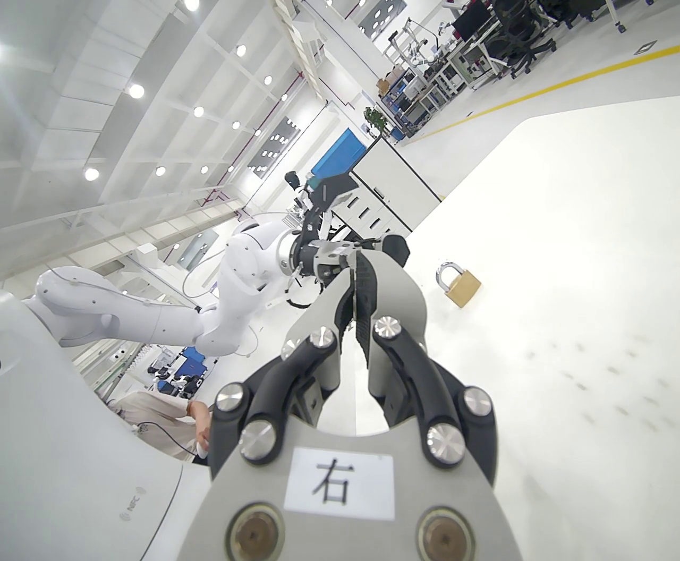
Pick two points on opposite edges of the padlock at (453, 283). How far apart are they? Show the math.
Real span: about 4.1 cm
Opposite edges: (444, 294), (466, 270)
Apparent span = sqrt((466 - 444)^2 + (294 - 270)^2) = 33 px
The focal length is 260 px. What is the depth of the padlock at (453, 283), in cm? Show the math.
Depth = focal length * real span / apparent span = 260 * 4.1 / 33 = 32.3 cm
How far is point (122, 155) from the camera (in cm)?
333.5
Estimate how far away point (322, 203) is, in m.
0.321
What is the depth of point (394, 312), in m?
0.097
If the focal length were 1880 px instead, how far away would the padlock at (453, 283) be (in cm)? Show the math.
Depth = focal length * real span / apparent span = 1880 * 4.1 / 33 = 233.6 cm
